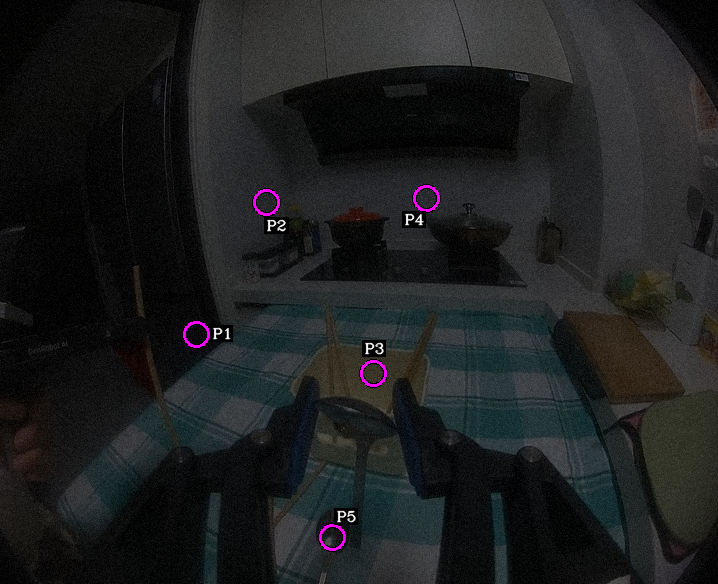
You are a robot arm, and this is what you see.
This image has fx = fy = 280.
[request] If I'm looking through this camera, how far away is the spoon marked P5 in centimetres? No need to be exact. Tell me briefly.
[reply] 23 centimeters or so.
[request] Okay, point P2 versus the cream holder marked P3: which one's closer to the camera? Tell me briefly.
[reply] The cream holder marked P3.
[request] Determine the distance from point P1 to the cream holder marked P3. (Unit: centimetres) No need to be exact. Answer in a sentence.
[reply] My estimate is 93 centimeters.
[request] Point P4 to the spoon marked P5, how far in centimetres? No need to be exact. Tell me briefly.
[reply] roughly 125 centimeters
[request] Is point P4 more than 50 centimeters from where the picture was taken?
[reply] yes
